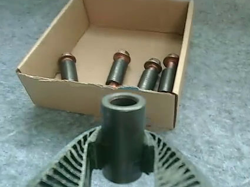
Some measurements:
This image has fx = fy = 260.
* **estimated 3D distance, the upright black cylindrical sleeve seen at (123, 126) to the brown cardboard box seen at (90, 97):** 14.9 centimetres.
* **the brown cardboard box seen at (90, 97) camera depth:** 24.8 centimetres.
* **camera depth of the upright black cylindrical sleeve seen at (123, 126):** 10.3 centimetres.
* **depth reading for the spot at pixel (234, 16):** 36.9 centimetres.
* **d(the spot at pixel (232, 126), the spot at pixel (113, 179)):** 17.3 centimetres.
